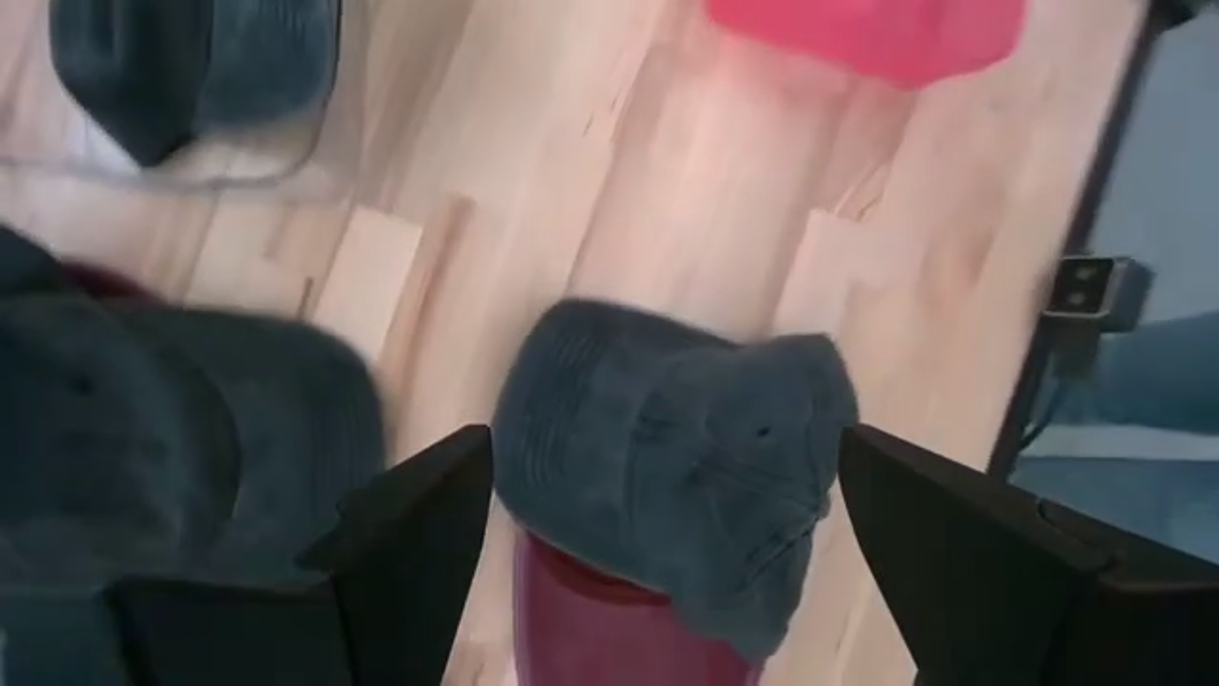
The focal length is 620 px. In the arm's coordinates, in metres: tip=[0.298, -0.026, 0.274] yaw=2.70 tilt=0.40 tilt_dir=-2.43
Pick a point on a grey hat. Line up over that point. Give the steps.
Grey hat: at (677, 448)
Where the gripper would land: (562, 392)
Error right in the image ≈ 0.061 m
Error up in the image ≈ -0.031 m
Image right, in the arm's axes = (cos(yaw), sin(yaw)) = (cos(2.70), sin(2.70)) = (-0.904, 0.427)
Image up, in the arm's axes = (-sin(yaw), cos(yaw)) = (-0.427, -0.904)
Move = error right × image right + error up × image up = 0.061 × (-0.904, 0.427) + (-0.031) × (-0.427, -0.904) = (-0.042, 0.054) m
New position = tip + move = (0.298, -0.026) + (-0.042, 0.054) = (0.256, 0.028) m
Distance to move = √((-0.042)² + 0.054²) = 0.068 m
Lined up already (within 0.02 m)? 0.068 ≥ 0.02, so no
